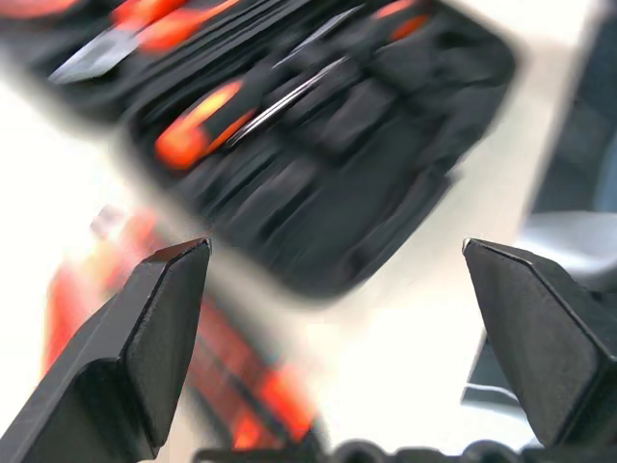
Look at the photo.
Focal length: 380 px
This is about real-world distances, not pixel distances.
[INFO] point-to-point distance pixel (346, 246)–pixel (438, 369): 72 mm
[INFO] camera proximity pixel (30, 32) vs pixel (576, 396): Pixel (576, 396)
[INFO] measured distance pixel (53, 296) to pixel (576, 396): 183 mm
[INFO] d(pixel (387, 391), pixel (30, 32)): 256 mm
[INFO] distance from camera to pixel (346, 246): 184 mm
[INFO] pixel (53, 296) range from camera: 162 mm
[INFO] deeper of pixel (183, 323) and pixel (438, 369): Pixel (438, 369)
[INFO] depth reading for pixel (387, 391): 170 mm
